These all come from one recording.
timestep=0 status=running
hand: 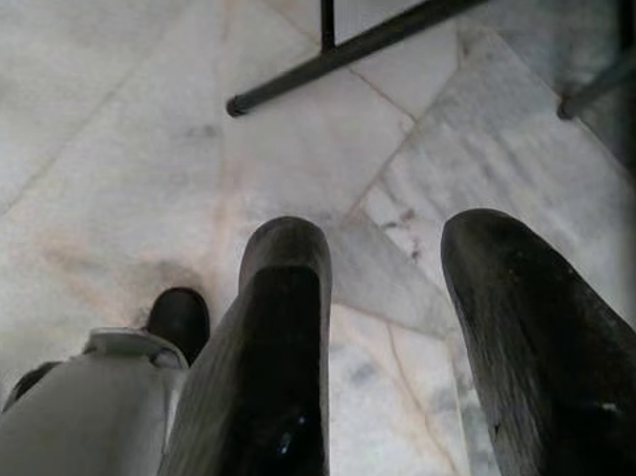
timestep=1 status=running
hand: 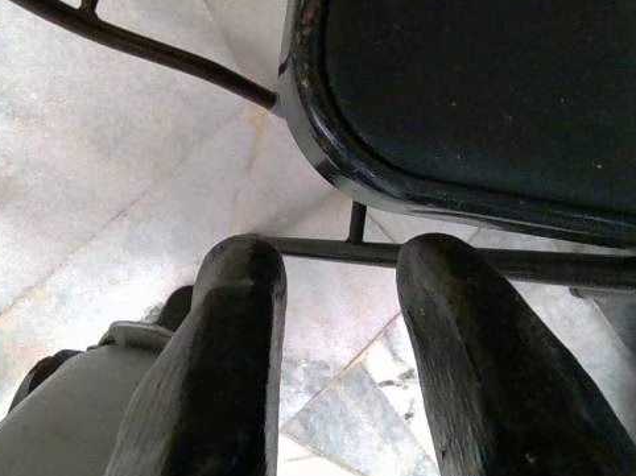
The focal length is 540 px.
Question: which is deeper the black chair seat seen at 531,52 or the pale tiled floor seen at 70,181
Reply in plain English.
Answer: Of the black chair seat seen at 531,52 and the pale tiled floor seen at 70,181, the camera is farther from the pale tiled floor.

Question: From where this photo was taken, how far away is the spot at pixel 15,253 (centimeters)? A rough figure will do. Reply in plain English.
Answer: By my estimate, the spot at pixel 15,253 is 60 centimetres from the camera.

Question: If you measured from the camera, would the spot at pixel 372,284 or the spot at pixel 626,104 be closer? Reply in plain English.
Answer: Measured from the camera, the closer of the spot at pixel 372,284 and the spot at pixel 626,104 is the spot at pixel 626,104.

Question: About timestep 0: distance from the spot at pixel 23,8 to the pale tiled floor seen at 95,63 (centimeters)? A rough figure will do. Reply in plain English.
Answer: In the real scene, the spot at pixel 23,8 and the pale tiled floor seen at 95,63 are separated by 11 centimetres, point to point.

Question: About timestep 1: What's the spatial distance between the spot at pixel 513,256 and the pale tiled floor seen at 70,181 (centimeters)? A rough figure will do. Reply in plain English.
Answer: The estimated distance from the pale tiled floor seen at 70,181 to the spot at pixel 513,256 is 49 centimetres.

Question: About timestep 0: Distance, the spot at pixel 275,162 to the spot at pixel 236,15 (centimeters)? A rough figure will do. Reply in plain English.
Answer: Going straight from the spot at pixel 275,162 to the spot at pixel 236,15 covers 19 centimetres.

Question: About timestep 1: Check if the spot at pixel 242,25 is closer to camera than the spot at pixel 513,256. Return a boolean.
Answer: false

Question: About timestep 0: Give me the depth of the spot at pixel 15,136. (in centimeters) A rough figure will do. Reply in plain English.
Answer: From the lens, the spot at pixel 15,136 is about 61 centimetres away.

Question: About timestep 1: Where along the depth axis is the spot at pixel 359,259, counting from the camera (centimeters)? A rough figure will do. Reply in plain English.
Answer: The spot at pixel 359,259 is at a depth of 46 centimetres.

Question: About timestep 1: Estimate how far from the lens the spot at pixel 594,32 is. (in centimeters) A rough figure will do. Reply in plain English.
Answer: The spot at pixel 594,32 appears at a camera distance of 24 centimetres.

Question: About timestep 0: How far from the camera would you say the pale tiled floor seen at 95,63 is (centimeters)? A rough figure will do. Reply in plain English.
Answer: The scene depth at the pale tiled floor seen at 95,63 is 62 centimetres.

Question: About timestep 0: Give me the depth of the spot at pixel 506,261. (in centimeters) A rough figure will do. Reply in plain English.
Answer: By my estimate, the spot at pixel 506,261 is 8 centimetres from the camera.

